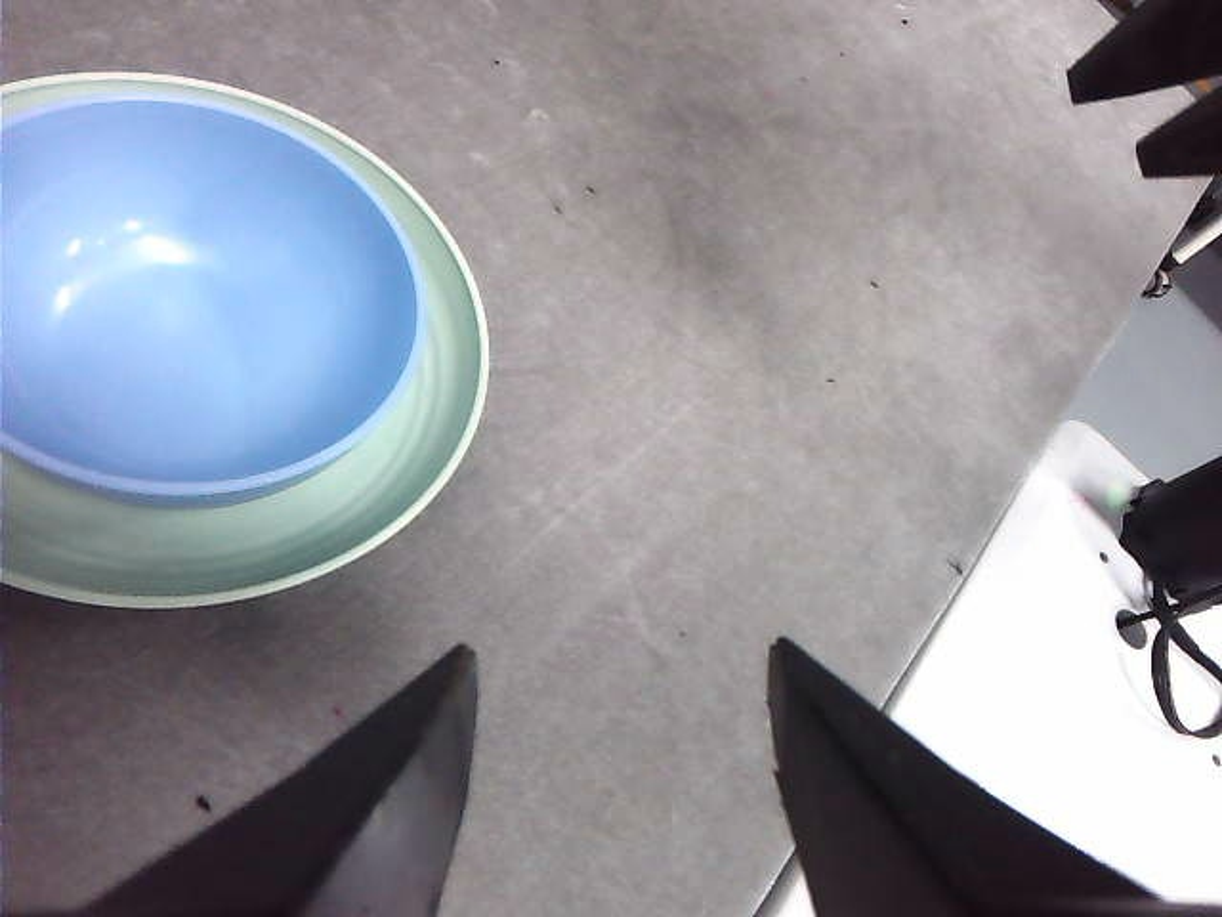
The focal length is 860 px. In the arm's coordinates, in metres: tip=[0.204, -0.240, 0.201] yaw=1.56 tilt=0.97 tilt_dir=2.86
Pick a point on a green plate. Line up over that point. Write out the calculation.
Green plate: at (83, 545)
Where the gripper would land: (423, 851)
Gap right in the picture ≈ -0.106 m
Gap up in the picture ≈ 0.065 m
Picture right, in the arm's axes = (cos(yaw), sin(yaw)) = (cos(1.56), sin(1.56)) = (0.011, 1.000)
Picture up, in the arm's axes = (-sin(yaw), cos(yaw)) = (-1.000, 0.011)
Move = gap right * picture right + gap up * picture up = -0.106 * (0.011, 1.000) + 0.065 * (-1.000, 0.011) = (-0.066, -0.105) m
Target = tip + move = (0.204, -0.240) + (-0.066, -0.105) = (0.138, -0.345) m
Length of the move = sqrt((-0.066)^2 + (-0.105)^2) = 0.124 m
Lined up before the move (within 0.02 m)? 0.124 >= 0.02, so no
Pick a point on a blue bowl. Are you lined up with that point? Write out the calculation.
Blue bowl: at (214, 323)
Where the gripper would land: (423, 851)
Gap right in the picture ≈ -0.094 m
Gap up in the picture ≈ 0.159 m
Picture right, in the arm's axes = (cos(yaw), sin(yaw)) = (cos(1.56), sin(1.56)) = (0.011, 1.000)
Picture up, in the arm's axes = (-sin(yaw), cos(yaw)) = (-1.000, 0.011)
Move = gap right * picture right + gap up * picture up = -0.094 * (0.011, 1.000) + 0.159 * (-1.000, 0.011) = (-0.160, -0.092) m
Target = tip + move = (0.204, -0.240) + (-0.160, -0.092) = (0.044, -0.332) m
Length of the move = sqrt((-0.160)^2 + (-0.092)^2) = 0.185 m
Lined up (within 0.02 m)? 0.185 >= 0.02, so no
